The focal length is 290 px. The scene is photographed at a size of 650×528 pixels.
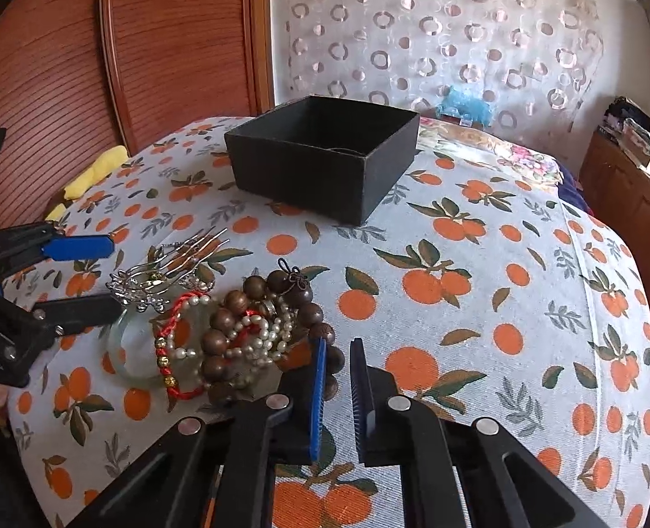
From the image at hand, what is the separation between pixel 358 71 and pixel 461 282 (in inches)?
82.51

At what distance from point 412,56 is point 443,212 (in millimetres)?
1925

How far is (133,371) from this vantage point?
13.1 cm

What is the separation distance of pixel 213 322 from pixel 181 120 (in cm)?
107.8

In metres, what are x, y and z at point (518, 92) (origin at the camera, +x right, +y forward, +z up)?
(1.244, 1.293, 1.152)

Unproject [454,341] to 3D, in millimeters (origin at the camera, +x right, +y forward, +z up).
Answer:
(70, 140, -42)

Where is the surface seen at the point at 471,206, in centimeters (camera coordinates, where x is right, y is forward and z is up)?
(12.8, 22.3, 5.1)

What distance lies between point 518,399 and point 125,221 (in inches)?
13.70

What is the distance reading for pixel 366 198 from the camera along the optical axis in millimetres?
191

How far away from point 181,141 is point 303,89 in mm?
1996

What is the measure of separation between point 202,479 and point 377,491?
7.8 cm

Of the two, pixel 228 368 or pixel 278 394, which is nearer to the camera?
pixel 278 394

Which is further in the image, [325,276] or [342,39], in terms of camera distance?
[342,39]

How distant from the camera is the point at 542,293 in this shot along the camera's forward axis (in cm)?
15.6

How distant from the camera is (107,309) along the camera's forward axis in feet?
0.380

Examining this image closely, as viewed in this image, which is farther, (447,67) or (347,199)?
(447,67)

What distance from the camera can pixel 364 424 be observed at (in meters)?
0.071

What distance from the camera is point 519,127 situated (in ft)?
4.690

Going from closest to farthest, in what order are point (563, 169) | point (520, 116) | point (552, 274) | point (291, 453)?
point (291, 453)
point (552, 274)
point (563, 169)
point (520, 116)

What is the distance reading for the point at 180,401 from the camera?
0.121 meters

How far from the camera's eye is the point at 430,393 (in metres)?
0.122

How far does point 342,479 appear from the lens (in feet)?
0.317

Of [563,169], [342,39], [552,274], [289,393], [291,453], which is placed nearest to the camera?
[291,453]
